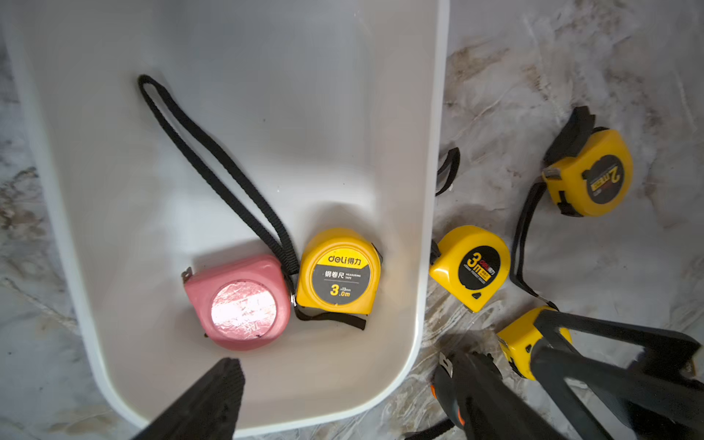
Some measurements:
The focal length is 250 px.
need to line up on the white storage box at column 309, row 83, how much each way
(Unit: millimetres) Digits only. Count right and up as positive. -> [-25, 95]
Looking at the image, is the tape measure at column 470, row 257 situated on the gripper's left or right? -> right
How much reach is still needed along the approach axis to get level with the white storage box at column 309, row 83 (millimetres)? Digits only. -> 122
